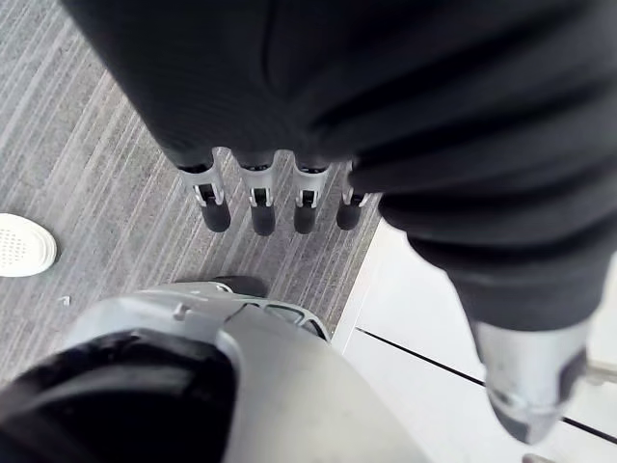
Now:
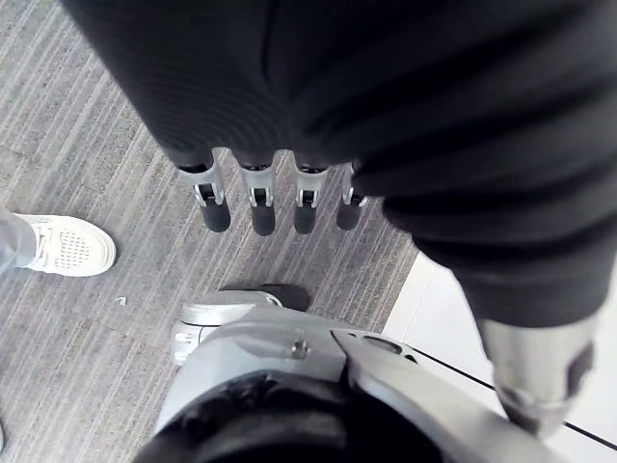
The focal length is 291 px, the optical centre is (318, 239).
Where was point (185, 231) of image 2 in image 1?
[131, 225]
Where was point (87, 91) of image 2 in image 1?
[23, 83]
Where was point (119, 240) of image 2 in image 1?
[60, 237]
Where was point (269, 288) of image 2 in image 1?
[222, 280]
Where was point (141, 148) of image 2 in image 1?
[81, 140]
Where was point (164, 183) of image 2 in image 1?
[106, 176]
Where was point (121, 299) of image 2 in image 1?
[65, 298]
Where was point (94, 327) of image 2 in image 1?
[37, 329]
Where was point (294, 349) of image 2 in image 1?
moved
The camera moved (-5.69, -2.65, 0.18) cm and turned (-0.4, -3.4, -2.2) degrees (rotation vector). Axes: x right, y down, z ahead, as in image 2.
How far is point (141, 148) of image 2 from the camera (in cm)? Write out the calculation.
Match in image 1: (81, 140)
Lens distortion: small
With the camera's turn undone = (81, 140) rotated by (0.4, 3.4, 2.2) degrees = (112, 134)
Disparity in x = 112 − 141 = -29 px
Pixels from centre = 112 − 318 = -206 px
Depth = (focal length × move right − pixels from centre × move ahead) ÷ disparity = (291 × (-5.69) − (-206) × 0.18) ÷ (-29) = (-1655.79 − (-37.08)) ÷ (-29) = -1618.71 ÷ (-29) = 55.8 cm
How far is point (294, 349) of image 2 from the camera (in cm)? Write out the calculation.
Match in image 1: it moved, so can't triangulate
Estimated depth ≈ 8.1 cm
